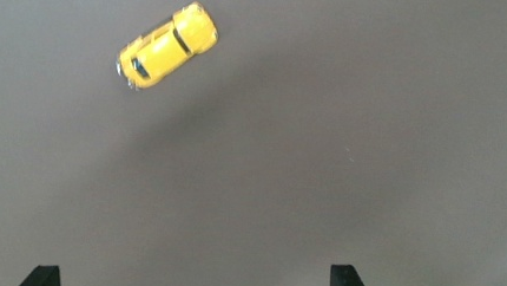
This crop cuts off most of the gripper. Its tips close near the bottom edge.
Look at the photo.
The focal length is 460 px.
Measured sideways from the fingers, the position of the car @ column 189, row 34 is 0.026 meters left.
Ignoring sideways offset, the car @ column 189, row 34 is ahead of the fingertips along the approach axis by 0.302 meters.
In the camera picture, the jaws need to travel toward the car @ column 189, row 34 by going up.
